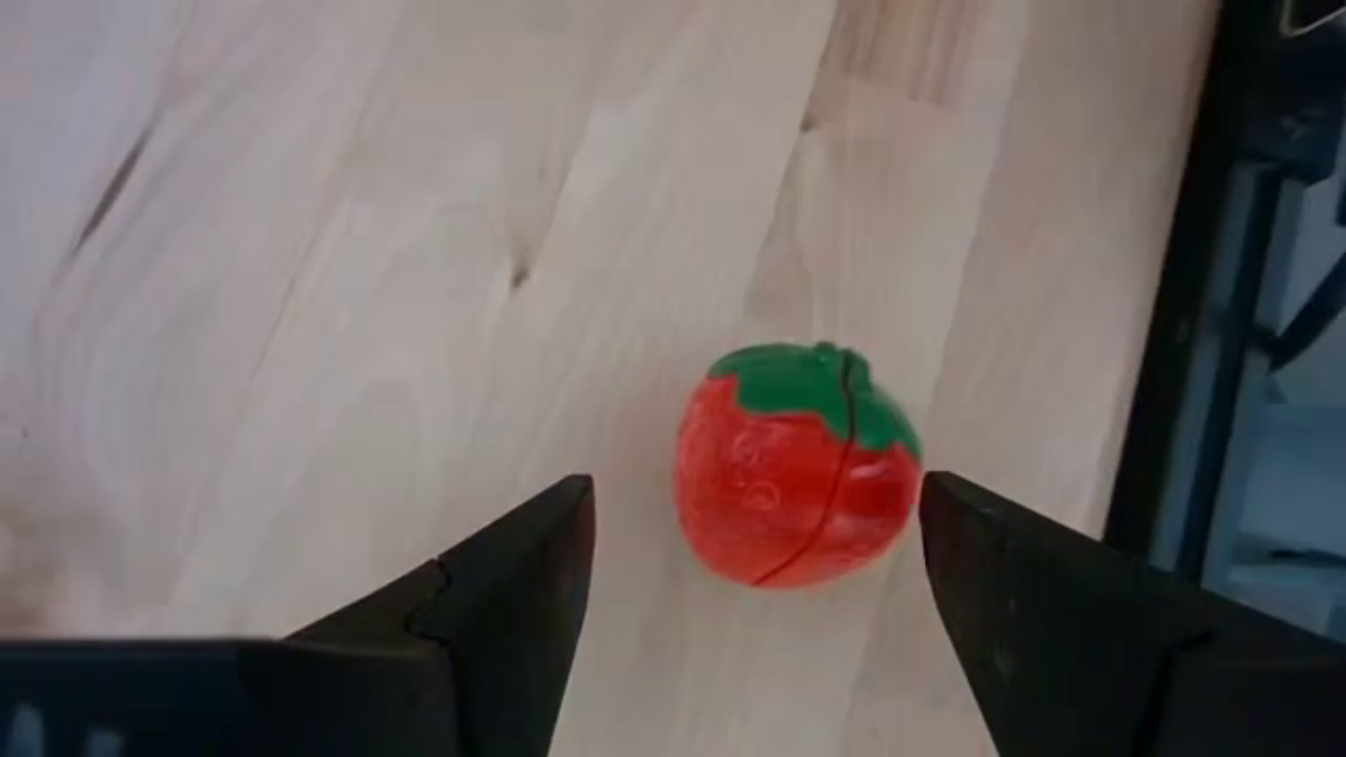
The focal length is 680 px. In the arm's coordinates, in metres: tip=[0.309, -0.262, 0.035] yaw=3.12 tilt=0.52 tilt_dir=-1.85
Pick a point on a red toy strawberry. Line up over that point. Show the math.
Red toy strawberry: at (796, 438)
Spot straight below the gripper: (732, 503)
Error right in the picture ≈ 0.010 m
Error up in the picture ≈ 0.011 m
Picture right, in the arm's axes = (cos(yaw), sin(yaw)) = (cos(3.12), sin(3.12)) = (-1.000, 0.022)
Picture up, in the arm's axes = (-sin(yaw), cos(yaw)) = (-0.022, -1.000)
Move = error right × picture right + error up × picture up = 0.010 × (-1.000, 0.022) + 0.011 × (-0.022, -1.000) = (-0.010, -0.011) m
New position = tip + move = (0.309, -0.262) + (-0.010, -0.011) = (0.299, -0.273) m
Distance to move = √((-0.010)² + (-0.011)²) = 0.015 m
Lined up before the move (within 0.02 m)? 0.015 < 0.02, so yes
